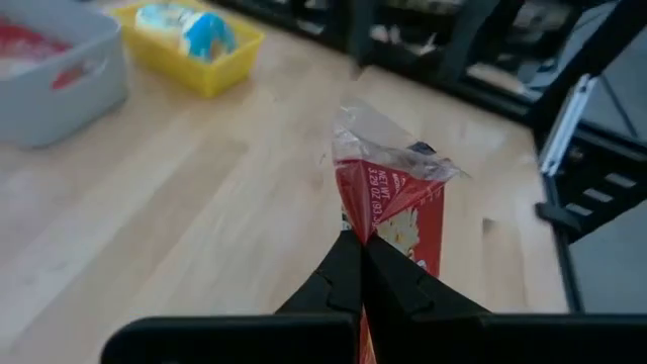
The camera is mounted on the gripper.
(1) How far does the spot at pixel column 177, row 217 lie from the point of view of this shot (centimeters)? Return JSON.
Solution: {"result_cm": 29.0}
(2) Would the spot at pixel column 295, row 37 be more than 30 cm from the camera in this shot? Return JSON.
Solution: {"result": true}
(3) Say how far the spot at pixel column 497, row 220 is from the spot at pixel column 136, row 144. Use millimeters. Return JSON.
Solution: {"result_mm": 405}
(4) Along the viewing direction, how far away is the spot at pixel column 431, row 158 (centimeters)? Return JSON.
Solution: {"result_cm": 13.2}
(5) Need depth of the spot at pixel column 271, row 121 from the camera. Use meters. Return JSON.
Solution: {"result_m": 0.399}
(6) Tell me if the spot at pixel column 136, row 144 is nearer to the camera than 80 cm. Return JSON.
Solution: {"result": true}
